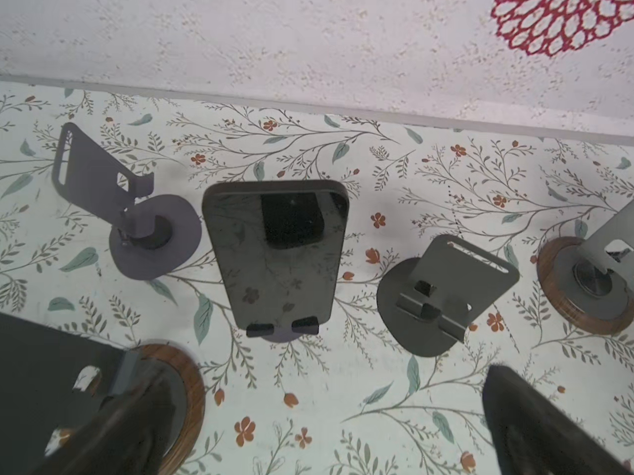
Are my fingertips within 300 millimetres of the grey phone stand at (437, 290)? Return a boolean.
True
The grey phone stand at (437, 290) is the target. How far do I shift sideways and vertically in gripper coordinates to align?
83 millimetres right, 87 millimetres down
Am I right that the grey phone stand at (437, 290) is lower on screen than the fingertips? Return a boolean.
False
